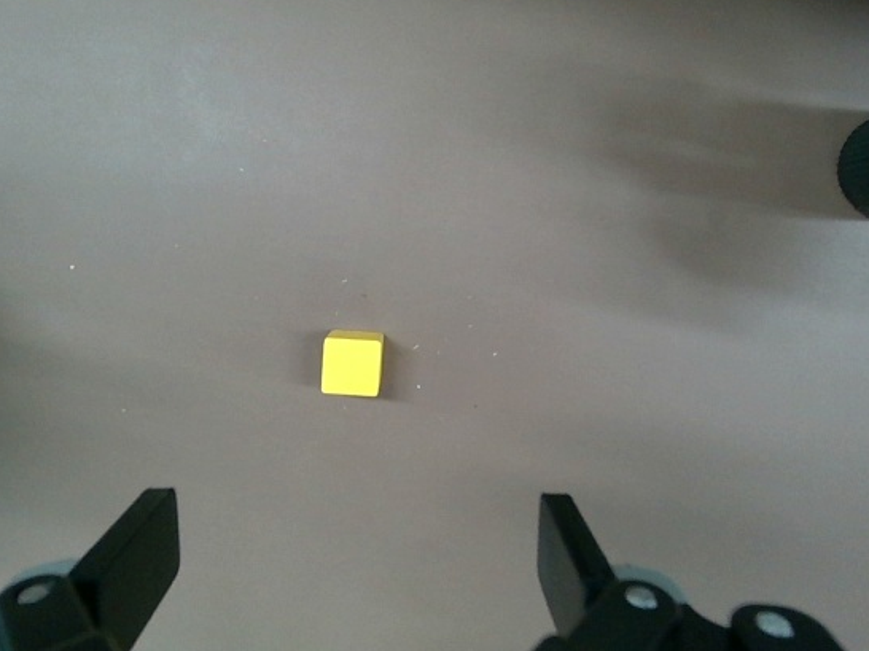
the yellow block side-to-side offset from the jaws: 1.2in to the left.
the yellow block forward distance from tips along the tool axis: 14.4in.
